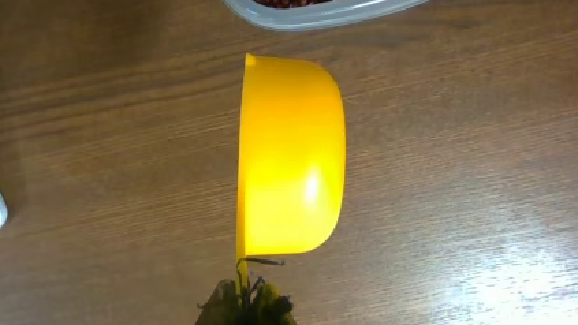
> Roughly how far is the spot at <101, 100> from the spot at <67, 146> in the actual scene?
4.2cm
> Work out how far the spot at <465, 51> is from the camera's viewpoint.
30.9cm
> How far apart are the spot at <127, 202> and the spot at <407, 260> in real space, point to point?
20.4cm
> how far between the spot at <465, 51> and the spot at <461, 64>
1.0cm
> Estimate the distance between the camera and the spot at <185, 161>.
31.1cm
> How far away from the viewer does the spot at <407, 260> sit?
32.4cm
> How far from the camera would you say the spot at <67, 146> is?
30.8cm
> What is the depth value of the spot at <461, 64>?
31.0cm
